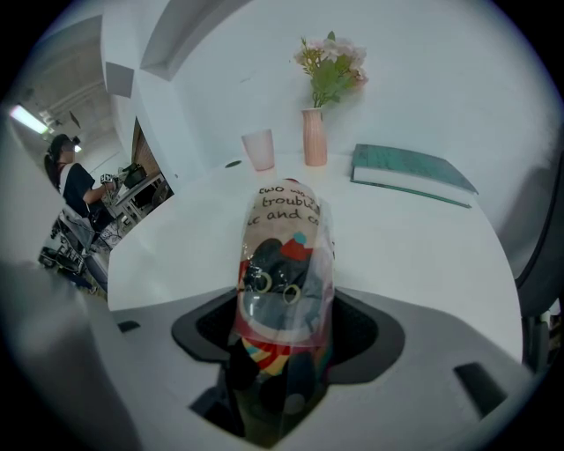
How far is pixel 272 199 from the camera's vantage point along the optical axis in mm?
98

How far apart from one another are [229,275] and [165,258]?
13.3 centimetres

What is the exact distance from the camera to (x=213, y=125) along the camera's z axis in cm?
51.6

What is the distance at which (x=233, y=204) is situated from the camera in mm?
241

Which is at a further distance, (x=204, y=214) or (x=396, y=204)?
(x=204, y=214)

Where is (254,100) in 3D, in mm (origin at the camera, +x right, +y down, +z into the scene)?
(-96, -420, 356)

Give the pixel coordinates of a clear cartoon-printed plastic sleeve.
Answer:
[284, 264]

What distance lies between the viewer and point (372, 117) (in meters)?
0.240

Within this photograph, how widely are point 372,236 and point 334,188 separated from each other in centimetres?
11.3

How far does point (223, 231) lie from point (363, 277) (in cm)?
18.7

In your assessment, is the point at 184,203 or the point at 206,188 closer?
the point at 184,203

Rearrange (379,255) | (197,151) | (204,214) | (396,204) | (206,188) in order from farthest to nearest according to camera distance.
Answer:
(197,151) → (206,188) → (204,214) → (396,204) → (379,255)

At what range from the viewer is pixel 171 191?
1.139 meters

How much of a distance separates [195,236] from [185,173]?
0.803m

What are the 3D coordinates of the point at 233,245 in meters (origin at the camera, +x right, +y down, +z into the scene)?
(-0.064, 0.029, 0.165)

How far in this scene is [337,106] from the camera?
261 millimetres

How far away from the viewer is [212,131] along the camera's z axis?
1.793ft

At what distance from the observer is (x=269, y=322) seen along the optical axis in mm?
68
